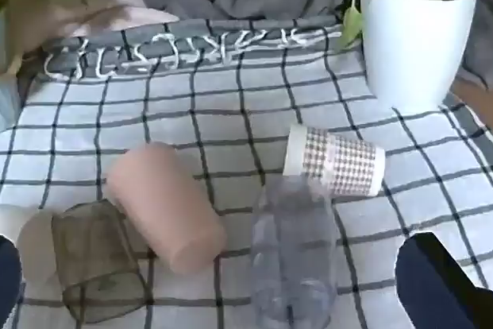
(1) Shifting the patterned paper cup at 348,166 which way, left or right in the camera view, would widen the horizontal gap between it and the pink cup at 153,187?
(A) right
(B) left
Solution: A
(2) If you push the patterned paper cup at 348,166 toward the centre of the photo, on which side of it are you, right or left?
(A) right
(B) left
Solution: A
